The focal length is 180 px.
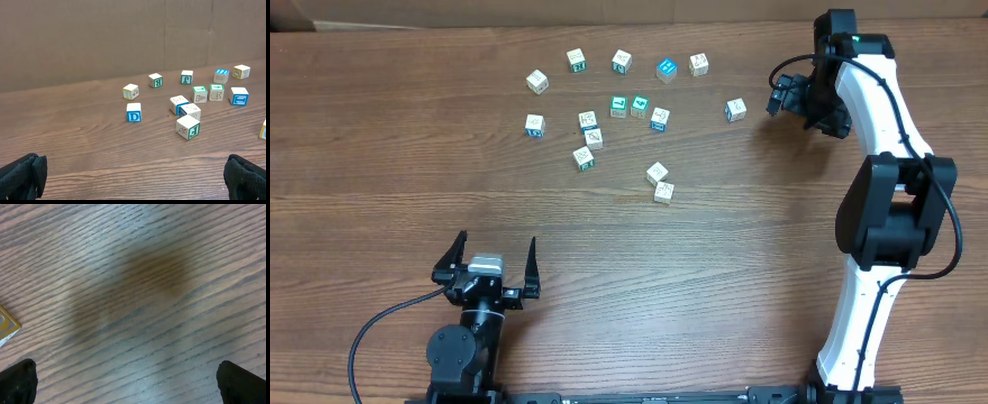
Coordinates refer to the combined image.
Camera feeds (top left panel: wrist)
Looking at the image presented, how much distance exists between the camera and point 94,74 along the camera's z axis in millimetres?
633

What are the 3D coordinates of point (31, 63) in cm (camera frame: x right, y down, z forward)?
(-34.6, -12.5, 60.0)

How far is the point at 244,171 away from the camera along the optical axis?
7.9 cm

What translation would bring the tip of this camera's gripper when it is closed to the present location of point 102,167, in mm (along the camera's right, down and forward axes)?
(-48, 78, 204)

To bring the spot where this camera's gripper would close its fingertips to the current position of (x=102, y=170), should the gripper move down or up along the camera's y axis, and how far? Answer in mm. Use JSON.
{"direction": "down", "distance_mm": 81}

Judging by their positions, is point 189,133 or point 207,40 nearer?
point 189,133

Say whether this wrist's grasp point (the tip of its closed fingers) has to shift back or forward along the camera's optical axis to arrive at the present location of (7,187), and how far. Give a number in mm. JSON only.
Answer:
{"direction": "back", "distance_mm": 26}

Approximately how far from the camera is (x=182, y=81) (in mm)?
533

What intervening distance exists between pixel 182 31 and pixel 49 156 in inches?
20.18

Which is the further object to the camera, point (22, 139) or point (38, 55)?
point (38, 55)

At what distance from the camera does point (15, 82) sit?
635 mm

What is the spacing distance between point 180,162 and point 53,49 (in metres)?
0.520

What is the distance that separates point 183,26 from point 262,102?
0.313 metres

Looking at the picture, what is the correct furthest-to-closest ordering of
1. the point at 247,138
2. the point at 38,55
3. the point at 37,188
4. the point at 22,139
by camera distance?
the point at 38,55 > the point at 22,139 > the point at 247,138 > the point at 37,188

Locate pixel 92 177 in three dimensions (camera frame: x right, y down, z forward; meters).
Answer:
(-0.064, 0.123, 0.283)

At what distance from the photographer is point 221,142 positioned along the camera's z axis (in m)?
0.322

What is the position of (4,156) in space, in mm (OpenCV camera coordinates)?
(-251, 110, 343)

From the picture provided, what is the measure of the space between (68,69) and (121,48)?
19.7cm

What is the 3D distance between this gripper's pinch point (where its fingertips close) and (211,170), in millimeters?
228

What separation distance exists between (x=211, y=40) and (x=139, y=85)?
11.18 inches

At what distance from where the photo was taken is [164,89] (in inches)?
20.26

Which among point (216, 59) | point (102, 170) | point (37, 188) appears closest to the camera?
point (37, 188)

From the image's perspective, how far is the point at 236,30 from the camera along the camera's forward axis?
1.925 feet

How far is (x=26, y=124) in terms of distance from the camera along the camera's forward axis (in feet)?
1.413

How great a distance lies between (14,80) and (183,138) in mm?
611

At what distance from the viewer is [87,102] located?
49.7cm

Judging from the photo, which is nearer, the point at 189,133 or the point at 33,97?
the point at 189,133
